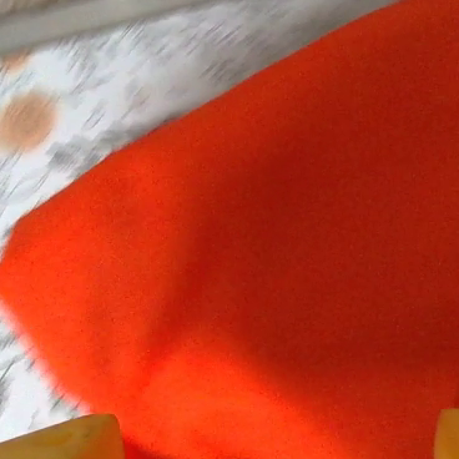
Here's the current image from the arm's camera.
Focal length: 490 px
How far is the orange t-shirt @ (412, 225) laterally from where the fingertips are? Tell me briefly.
Estimate: 36 mm to the right.
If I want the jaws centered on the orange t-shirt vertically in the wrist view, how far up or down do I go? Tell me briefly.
Around 23 mm up, I think.
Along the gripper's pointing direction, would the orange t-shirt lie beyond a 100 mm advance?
no
